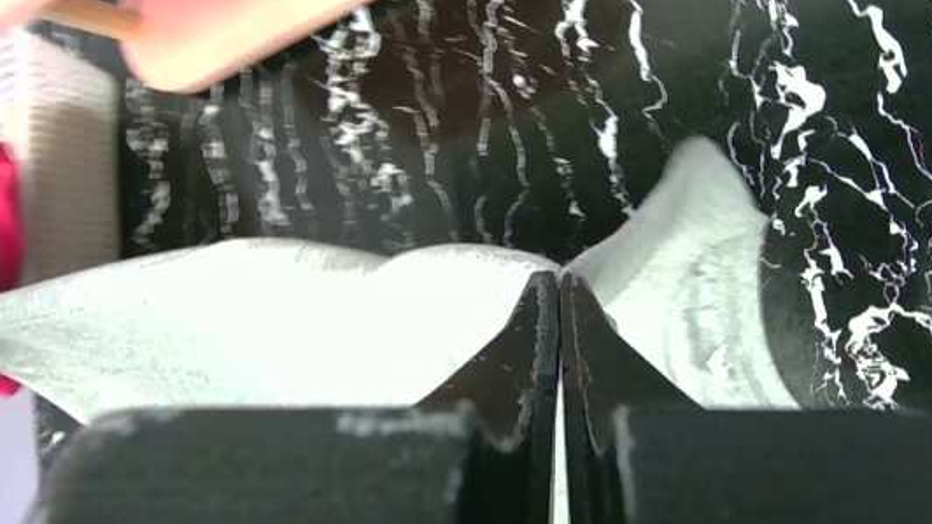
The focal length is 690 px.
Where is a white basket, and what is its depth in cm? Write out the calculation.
Location: (56, 97)
Edge pixels: (16, 157), (116, 157)
Size in the image = 116 - 16 = 100 px
Real size: about 9.7 cm
Depth = focal length * real size / size in the image = 690 * 9.7 / 100 = 66.9 cm
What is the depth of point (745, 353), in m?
0.414
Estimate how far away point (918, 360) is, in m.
0.374
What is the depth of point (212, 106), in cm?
64.3
